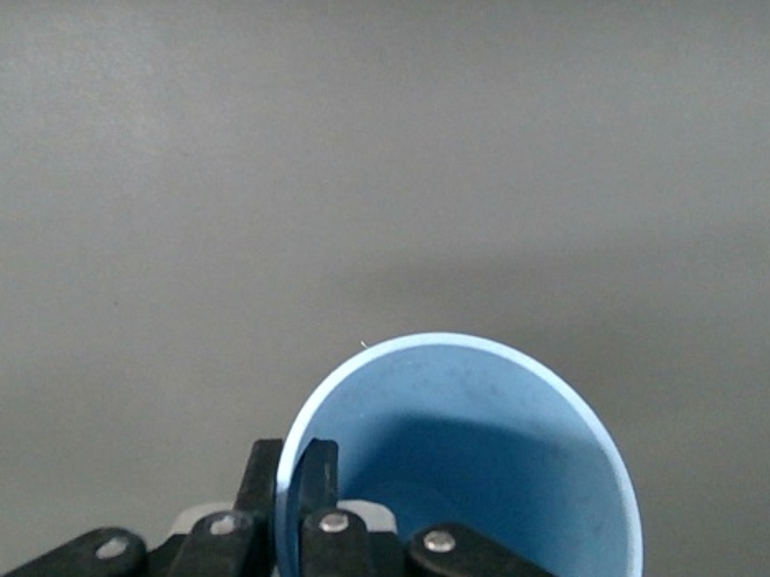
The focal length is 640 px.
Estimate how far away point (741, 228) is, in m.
0.493
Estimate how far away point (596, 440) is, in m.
0.153
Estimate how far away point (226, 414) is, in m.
0.504
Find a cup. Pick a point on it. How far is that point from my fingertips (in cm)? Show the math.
Where the fingertips would meet: pixel (296, 505), depth ~ 16.4 cm
Cup: pixel (454, 429), depth ~ 19.5 cm
Ahead = object depth - fingertip depth = 19.5 - 16.4 = 3.1 cm
Right of the fingertips ~ 4.6 cm
Down from the fingertips ~ -1.2 cm
Total distance = sqrt(ahead**2 + right**2 + down**2) = sqrt(3.1**2 + 4.6**2 + (-1.2)**2) = 5.7 cm
